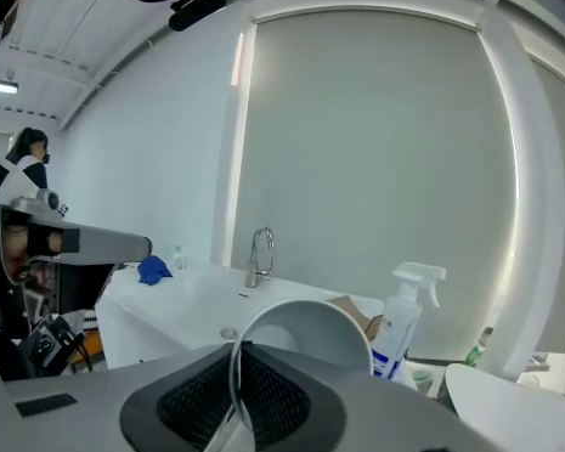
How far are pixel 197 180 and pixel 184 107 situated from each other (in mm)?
504

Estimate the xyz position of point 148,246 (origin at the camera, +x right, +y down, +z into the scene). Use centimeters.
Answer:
(-12.3, 1.6, 14.0)

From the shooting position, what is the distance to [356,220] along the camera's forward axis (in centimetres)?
83.1

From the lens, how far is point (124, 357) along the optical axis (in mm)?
385

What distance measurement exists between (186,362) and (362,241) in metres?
0.861

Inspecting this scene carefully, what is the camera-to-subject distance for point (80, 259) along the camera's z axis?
0.090 meters

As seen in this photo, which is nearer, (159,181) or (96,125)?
(159,181)

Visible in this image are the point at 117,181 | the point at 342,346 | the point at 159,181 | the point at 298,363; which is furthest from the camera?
the point at 117,181

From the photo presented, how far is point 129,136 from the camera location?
1050 millimetres

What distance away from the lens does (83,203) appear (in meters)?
1.294

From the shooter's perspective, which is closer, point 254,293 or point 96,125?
point 254,293

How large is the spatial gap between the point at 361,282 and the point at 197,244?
2.666 feet

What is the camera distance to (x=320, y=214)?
871 millimetres

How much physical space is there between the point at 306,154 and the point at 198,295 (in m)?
0.809

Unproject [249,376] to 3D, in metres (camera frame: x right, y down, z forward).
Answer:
(-0.014, 0.081, 0.078)

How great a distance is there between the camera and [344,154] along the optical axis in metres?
0.849

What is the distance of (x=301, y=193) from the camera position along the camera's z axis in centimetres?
89.5

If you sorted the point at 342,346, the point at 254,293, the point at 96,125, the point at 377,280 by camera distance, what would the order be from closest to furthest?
the point at 342,346
the point at 254,293
the point at 377,280
the point at 96,125

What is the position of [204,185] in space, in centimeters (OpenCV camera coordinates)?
(-37.3, -21.0, 83.9)

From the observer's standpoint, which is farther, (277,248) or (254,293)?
(277,248)

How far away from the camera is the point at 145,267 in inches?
23.22

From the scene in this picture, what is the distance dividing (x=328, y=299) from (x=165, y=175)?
105.1 centimetres

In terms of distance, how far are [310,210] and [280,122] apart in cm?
49.9
